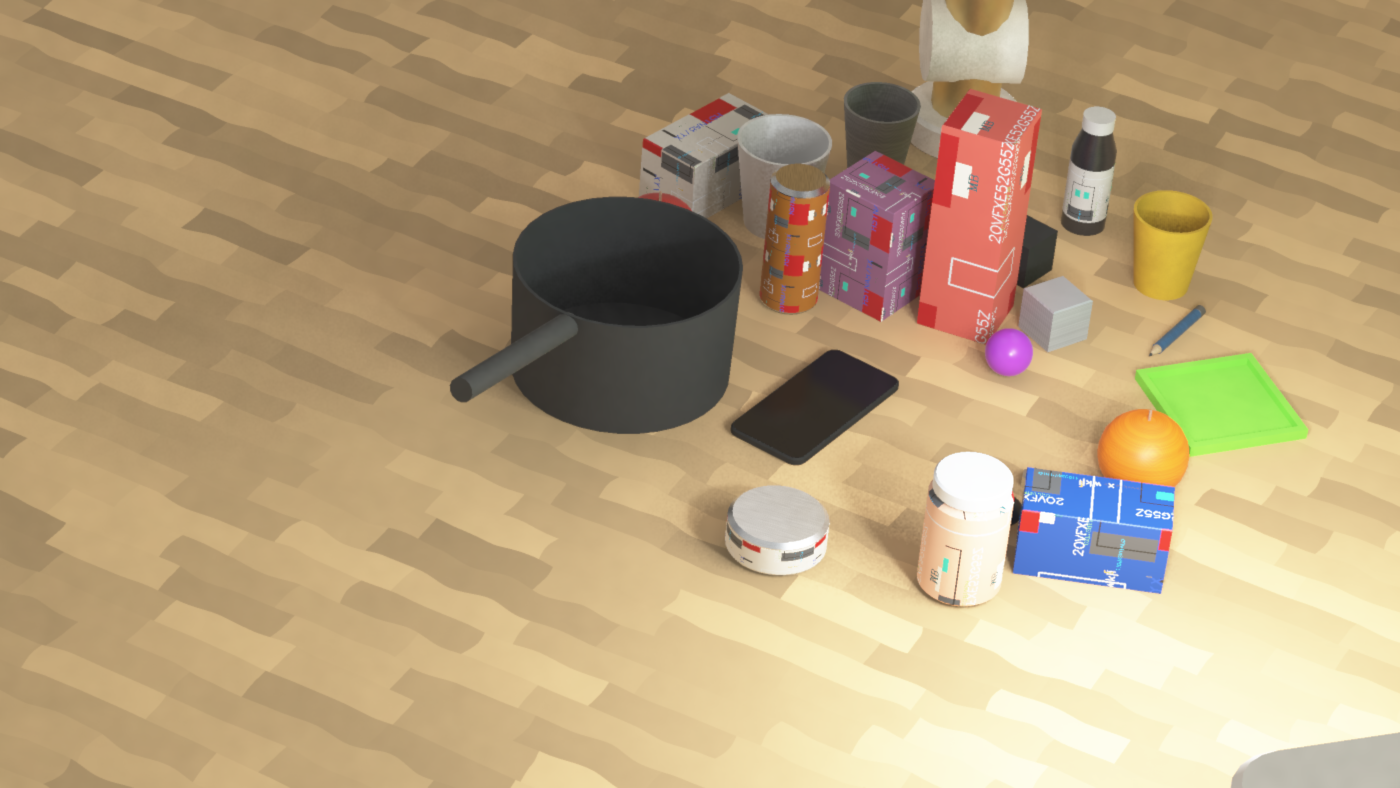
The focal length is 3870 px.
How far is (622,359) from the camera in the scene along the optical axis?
10.795 feet

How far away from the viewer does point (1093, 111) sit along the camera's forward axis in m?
3.589

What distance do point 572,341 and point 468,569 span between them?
9.27 inches

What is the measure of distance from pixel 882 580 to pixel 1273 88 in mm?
919

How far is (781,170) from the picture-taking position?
3447 mm

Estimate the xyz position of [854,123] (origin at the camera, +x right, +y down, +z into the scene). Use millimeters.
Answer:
(145, -254, 3638)

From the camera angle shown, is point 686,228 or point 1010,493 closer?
point 1010,493

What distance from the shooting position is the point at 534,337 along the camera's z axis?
3.231 m

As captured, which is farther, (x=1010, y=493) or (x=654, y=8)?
(x=654, y=8)

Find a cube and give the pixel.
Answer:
(1055,314)

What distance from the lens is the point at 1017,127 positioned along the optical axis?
3382mm

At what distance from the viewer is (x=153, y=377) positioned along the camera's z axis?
3.358 metres

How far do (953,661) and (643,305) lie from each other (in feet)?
1.752

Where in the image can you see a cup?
(1168, 242)

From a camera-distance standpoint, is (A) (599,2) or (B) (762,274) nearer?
(B) (762,274)

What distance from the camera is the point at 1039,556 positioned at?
126.32 inches

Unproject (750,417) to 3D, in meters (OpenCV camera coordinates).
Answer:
(0.044, 0.020, 3.359)

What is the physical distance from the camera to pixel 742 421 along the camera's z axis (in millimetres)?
3353

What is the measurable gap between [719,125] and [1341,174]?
621 mm
